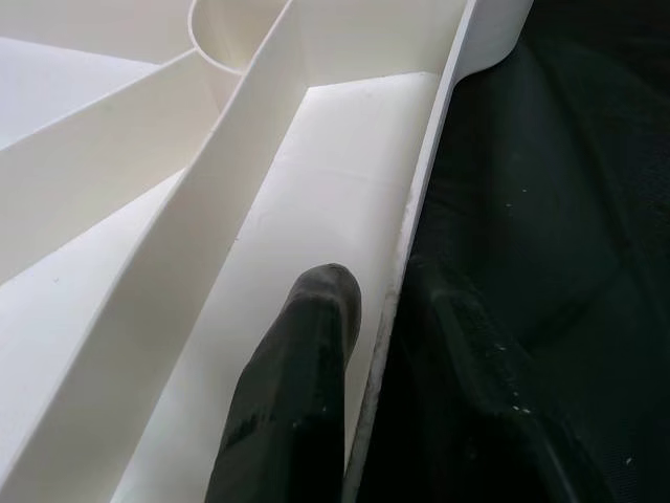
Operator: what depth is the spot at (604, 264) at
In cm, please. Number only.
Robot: 13.4
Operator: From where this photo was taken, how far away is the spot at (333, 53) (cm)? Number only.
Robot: 19.5
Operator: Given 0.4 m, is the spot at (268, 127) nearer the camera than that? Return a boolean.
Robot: true
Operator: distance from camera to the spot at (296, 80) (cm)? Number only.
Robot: 19.2
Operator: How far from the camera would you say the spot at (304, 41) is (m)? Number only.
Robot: 0.190
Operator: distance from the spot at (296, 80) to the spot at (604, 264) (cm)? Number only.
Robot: 14.4
